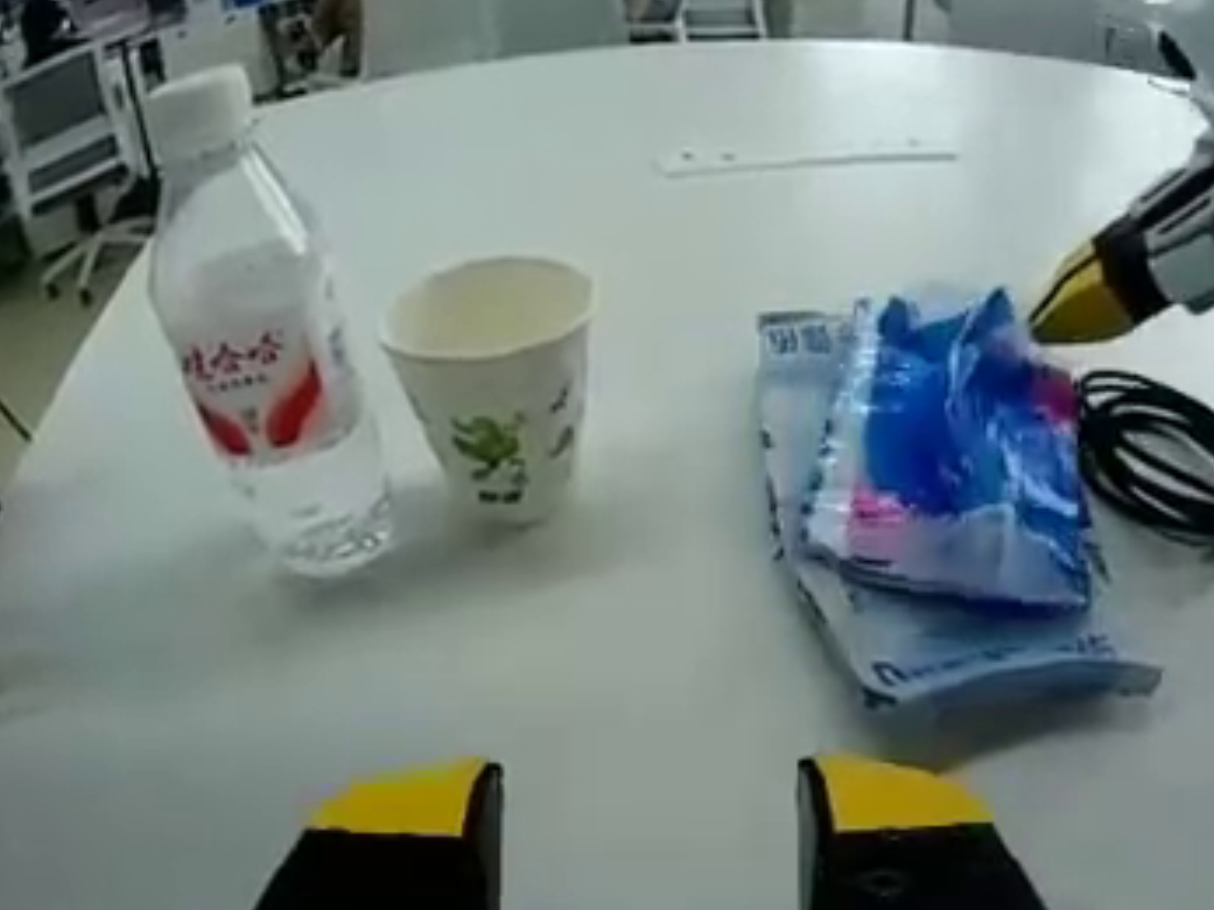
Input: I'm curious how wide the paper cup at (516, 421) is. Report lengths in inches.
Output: 2.3 in.
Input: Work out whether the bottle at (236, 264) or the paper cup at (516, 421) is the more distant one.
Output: The paper cup.
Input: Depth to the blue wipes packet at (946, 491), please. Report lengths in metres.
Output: 0.244 m.
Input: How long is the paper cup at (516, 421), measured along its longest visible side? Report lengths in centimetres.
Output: 9.1 cm.
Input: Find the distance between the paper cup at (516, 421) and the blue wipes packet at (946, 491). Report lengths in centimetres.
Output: 14.9 cm.
